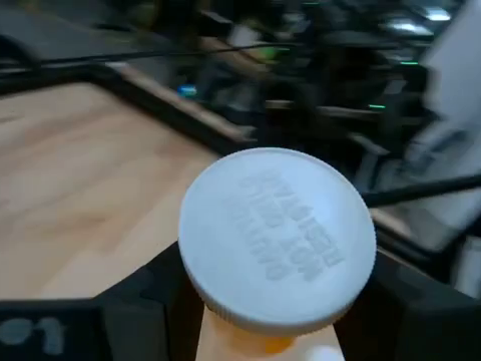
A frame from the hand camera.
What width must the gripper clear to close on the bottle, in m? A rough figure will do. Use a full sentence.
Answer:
The estimated width of the bottle is 0.04m.
